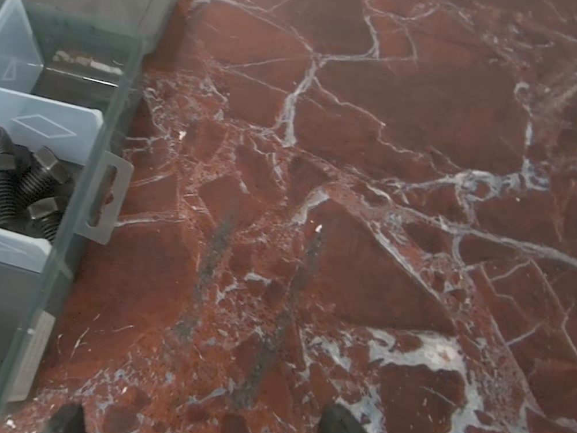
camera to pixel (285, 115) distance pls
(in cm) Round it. 27cm
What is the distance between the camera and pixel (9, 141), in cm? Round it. 18cm
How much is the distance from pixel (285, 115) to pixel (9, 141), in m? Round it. 0.17m
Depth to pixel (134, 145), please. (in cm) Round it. 23cm
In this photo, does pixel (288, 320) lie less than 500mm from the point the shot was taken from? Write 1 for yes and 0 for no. 1
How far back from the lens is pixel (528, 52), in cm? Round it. 36cm
